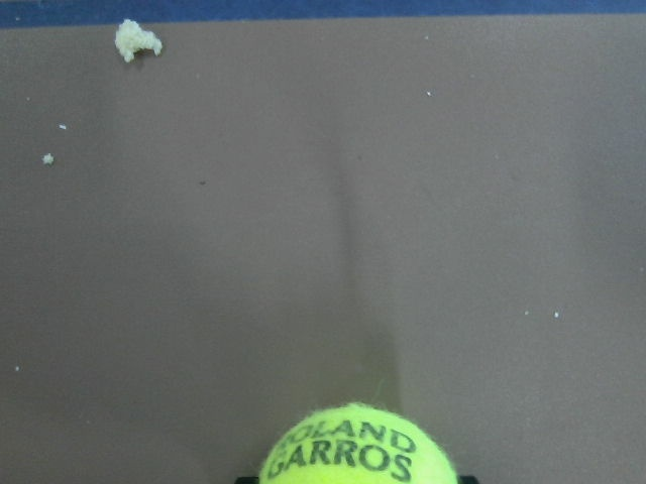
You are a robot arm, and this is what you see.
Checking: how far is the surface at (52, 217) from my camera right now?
17.8 cm

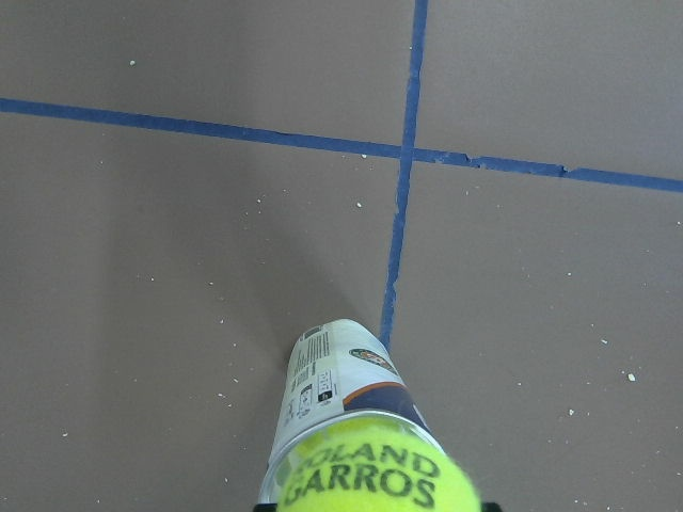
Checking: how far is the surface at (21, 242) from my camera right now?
38.1 cm

